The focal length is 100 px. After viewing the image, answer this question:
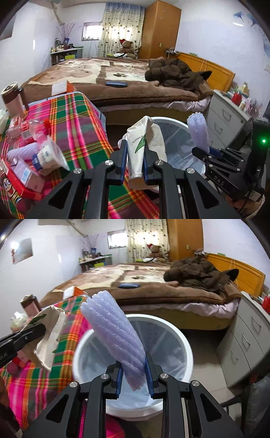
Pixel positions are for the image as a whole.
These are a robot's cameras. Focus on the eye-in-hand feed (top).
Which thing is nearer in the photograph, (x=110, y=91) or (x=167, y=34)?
(x=110, y=91)

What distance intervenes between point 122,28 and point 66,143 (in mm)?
2688

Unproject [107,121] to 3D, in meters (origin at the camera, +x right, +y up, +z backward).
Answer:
(-0.156, -0.028, -0.610)

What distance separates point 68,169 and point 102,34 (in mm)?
2664

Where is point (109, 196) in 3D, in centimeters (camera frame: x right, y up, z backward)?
(-4.2, -13.8, -13.6)

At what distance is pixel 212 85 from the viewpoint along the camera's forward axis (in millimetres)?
938

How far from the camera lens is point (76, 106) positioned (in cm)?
31.7

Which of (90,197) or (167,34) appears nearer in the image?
(90,197)

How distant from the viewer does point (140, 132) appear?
11.6cm

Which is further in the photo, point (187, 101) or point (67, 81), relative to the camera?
point (187, 101)

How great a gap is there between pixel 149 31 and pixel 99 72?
159.9cm

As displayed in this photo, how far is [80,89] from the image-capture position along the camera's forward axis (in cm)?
52.4

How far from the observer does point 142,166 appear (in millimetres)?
87

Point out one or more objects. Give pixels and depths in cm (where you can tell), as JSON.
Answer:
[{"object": "drawer cabinet", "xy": [224, 121]}, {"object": "cup", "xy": [11, 99]}, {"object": "wardrobe", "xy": [160, 28]}, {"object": "teddy bear", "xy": [127, 48], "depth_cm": 208.4}, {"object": "plaid bench", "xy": [75, 121], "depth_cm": 26.4}, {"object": "crumpled paper bag", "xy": [143, 145], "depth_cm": 10.1}]

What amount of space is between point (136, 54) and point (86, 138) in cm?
259.1

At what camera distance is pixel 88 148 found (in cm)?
20.7

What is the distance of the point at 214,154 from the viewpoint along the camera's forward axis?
5.93 inches

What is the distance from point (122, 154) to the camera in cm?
9.2
